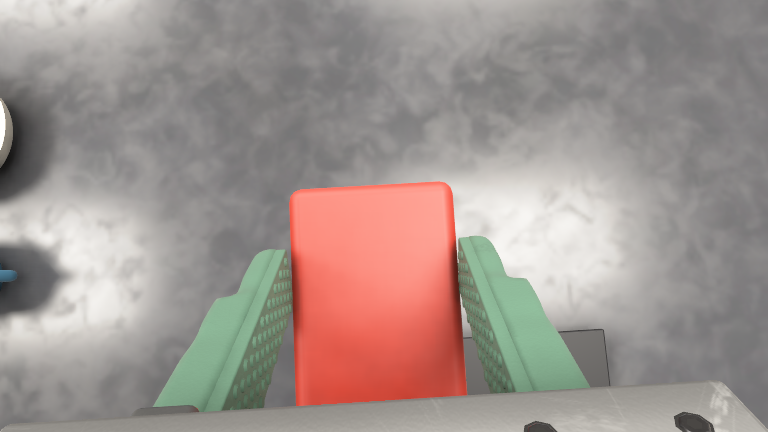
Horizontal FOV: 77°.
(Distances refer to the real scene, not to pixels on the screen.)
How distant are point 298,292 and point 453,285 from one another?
0.051 m

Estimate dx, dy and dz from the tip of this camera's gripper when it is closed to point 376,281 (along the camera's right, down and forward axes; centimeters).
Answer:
(0.1, 0.3, -0.5)

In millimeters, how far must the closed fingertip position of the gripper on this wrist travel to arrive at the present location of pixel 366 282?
6

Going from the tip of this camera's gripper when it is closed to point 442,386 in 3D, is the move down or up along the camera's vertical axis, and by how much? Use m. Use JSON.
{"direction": "down", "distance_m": 0.036}

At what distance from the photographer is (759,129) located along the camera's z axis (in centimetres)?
50.9

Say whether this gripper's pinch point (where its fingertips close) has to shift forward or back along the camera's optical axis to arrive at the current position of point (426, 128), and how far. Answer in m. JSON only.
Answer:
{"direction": "forward", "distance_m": 0.355}

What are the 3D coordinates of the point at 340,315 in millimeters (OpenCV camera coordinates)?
(-14, 32, 157)

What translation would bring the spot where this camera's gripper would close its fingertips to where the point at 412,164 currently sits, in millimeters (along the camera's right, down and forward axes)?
(33, -72, 351)

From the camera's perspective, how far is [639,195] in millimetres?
504

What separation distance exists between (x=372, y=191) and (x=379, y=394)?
65 mm

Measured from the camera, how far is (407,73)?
1.722 ft

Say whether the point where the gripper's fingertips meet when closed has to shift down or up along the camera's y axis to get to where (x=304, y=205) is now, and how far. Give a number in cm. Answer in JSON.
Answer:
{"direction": "up", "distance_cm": 2.1}

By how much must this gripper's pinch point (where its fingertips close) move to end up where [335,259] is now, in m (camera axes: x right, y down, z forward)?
(-0.013, -0.004, -0.004)

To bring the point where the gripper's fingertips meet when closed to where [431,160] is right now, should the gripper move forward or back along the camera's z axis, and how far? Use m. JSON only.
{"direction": "forward", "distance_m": 0.351}

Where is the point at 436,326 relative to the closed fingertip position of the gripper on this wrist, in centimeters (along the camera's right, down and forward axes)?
(2.0, 1.8, -0.7)

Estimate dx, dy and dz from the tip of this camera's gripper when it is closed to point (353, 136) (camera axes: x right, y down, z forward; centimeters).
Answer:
(-2.9, -10.3, 35.6)

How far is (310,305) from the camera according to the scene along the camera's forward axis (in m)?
0.158

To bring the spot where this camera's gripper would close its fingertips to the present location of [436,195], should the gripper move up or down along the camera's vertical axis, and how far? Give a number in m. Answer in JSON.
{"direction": "up", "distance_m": 0.025}

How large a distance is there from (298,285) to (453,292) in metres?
0.051

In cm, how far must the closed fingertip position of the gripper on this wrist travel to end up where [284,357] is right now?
36.8
